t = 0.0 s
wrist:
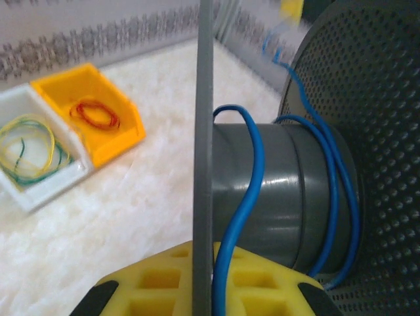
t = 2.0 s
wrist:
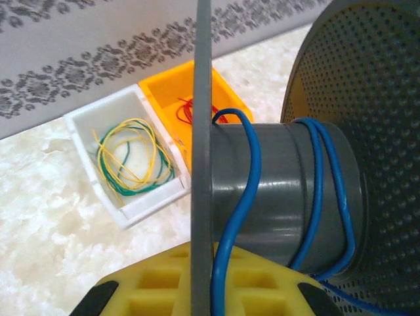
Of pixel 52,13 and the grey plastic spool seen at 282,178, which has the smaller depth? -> the grey plastic spool seen at 282,178
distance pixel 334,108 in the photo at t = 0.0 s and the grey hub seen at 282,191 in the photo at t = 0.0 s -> ~5.3 cm
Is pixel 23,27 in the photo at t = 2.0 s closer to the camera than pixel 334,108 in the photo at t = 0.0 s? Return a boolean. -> false
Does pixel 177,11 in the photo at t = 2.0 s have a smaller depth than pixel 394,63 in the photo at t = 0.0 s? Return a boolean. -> false
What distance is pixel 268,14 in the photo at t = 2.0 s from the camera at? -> ~51.7 cm
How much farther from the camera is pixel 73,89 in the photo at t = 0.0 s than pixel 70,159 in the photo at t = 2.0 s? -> 7.9 cm
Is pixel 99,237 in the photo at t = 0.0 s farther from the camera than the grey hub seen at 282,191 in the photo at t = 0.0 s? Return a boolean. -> true
